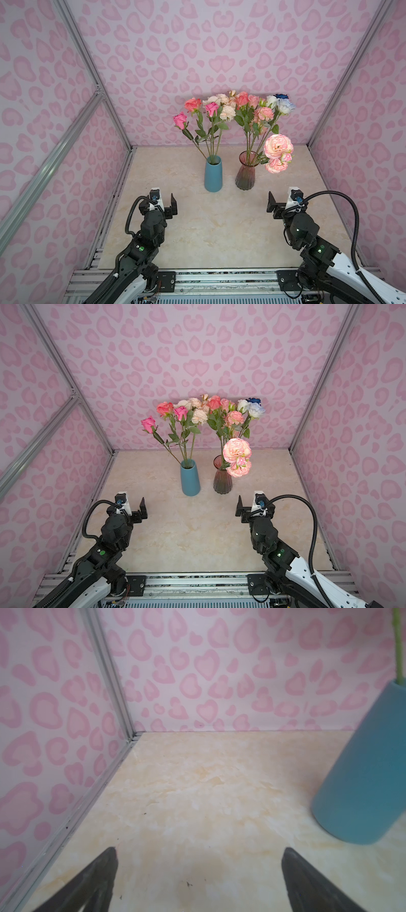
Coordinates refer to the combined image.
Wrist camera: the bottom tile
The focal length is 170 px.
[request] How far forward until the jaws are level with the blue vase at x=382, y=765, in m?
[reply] 0.110 m
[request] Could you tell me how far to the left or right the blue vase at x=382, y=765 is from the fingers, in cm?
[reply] right: 21.7 cm
